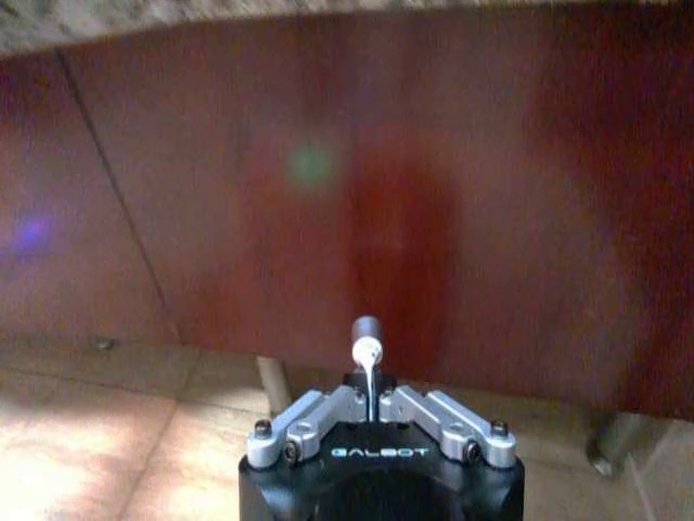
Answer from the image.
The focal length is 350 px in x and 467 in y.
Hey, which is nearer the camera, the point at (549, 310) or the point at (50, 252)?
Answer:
the point at (549, 310)
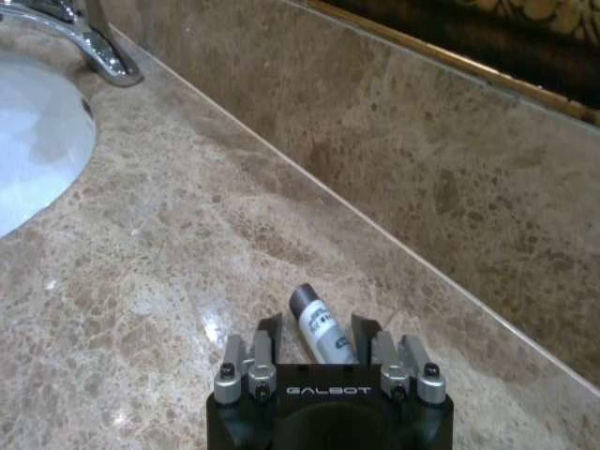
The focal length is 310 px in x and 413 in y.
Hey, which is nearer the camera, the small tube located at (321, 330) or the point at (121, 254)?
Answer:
the small tube located at (321, 330)
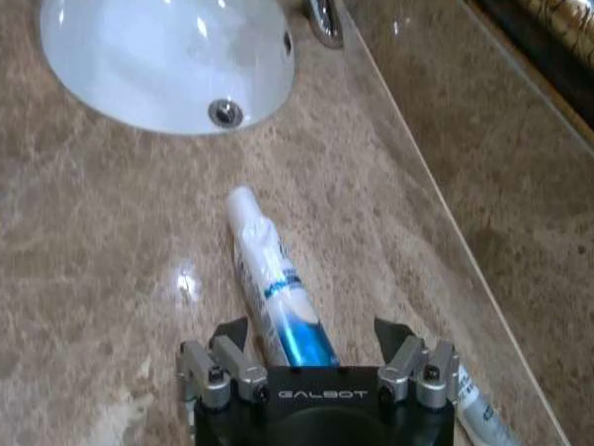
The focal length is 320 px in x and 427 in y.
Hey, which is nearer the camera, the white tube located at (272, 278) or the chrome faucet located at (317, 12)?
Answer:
the white tube
